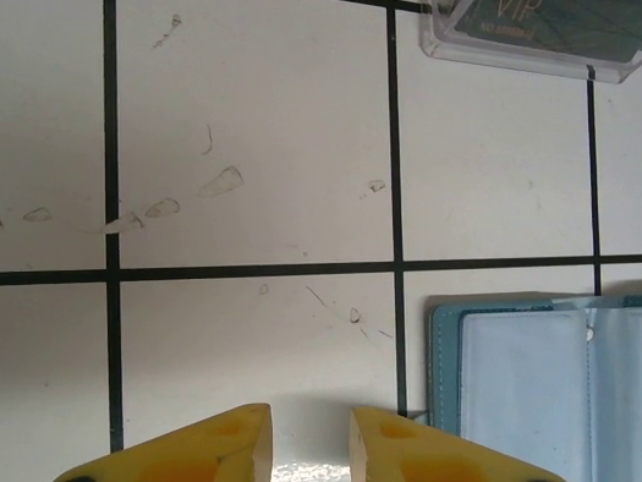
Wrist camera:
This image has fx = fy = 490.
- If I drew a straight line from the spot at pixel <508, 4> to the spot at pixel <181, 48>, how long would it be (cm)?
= 11.6
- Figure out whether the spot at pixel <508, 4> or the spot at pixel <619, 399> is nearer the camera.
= spot at pixel <508, 4>
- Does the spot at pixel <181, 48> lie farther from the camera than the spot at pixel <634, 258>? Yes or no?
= No.
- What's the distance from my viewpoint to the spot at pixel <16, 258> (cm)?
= 13.8
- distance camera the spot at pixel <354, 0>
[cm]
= 18.1
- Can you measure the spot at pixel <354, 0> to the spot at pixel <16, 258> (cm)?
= 14.5
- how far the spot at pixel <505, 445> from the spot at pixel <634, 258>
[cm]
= 10.8
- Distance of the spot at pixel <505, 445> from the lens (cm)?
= 18.8
